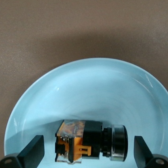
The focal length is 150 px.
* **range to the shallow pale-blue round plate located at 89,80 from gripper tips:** 2.7 in.
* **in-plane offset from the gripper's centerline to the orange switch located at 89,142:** Right 0.1 in and up 0.5 in.
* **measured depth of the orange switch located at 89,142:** 5.5 in.
